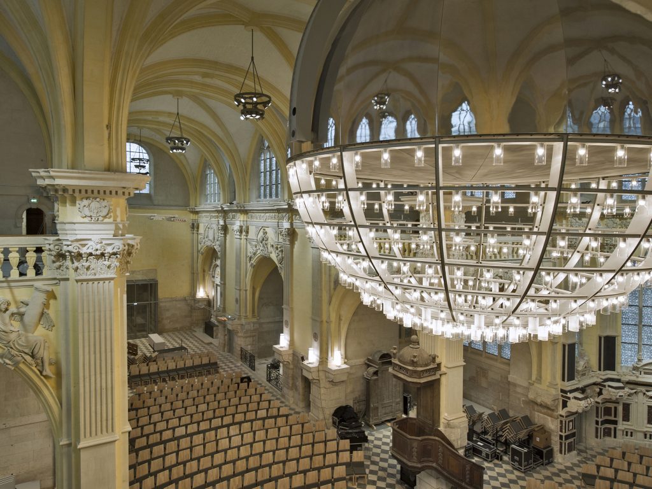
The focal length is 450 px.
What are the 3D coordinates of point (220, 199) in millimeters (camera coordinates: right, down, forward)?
(-5473, -2331, 23125)

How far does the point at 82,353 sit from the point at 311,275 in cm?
850

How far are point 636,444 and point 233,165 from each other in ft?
56.1

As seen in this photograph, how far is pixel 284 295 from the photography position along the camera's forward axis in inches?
645

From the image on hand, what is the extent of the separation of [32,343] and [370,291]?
678 cm

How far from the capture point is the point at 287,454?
1027cm

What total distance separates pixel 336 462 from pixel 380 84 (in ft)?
34.3

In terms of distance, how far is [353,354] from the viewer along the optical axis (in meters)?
15.0

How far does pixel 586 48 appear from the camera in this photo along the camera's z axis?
3.26 feet

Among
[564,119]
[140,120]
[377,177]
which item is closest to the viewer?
[564,119]

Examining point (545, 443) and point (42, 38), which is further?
point (545, 443)

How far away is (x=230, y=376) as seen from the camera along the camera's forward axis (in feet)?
52.6

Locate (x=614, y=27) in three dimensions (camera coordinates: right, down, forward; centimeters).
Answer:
(64, -49, 100)

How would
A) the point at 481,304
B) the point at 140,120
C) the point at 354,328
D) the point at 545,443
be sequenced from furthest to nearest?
the point at 140,120
the point at 354,328
the point at 545,443
the point at 481,304

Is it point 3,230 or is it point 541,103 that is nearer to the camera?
point 541,103

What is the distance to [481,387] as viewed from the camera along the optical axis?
52.3 ft

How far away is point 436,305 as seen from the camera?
2.30 meters

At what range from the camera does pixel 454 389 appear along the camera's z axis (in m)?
11.4

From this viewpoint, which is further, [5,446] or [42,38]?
[5,446]

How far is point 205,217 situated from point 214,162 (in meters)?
3.99

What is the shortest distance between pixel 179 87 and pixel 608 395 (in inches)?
635

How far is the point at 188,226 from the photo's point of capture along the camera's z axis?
26.2 metres

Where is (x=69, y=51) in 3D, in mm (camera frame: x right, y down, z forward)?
(-4105, -3096, 7133)
